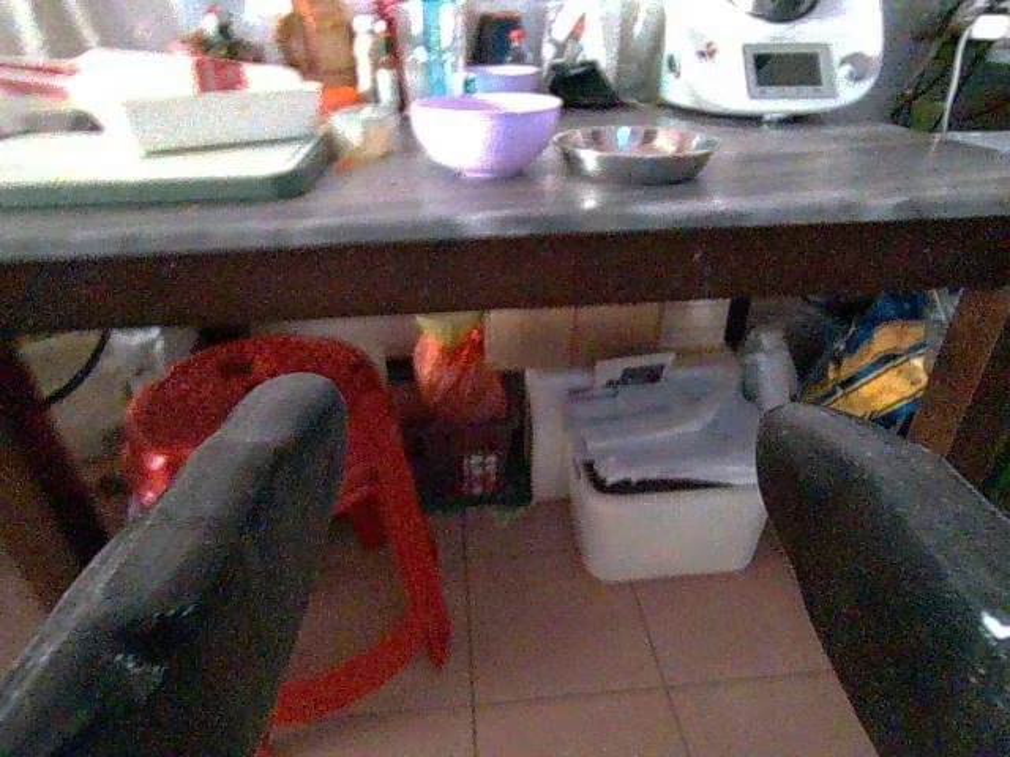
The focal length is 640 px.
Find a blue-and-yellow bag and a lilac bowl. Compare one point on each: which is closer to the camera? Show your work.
Blue-and-yellow bag: pixel (868, 354), depth ≈ 93.5 cm
Lilac bowl: pixel (483, 131), depth ≈ 51.8 cm
Depths: 51.8 < 93.5
Answer: lilac bowl
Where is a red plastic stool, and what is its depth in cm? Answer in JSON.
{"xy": [407, 536], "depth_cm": 80.4}
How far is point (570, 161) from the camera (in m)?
0.554
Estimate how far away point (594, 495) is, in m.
0.947
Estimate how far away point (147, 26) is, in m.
0.904
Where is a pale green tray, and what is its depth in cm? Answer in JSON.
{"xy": [158, 163], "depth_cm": 54.3}
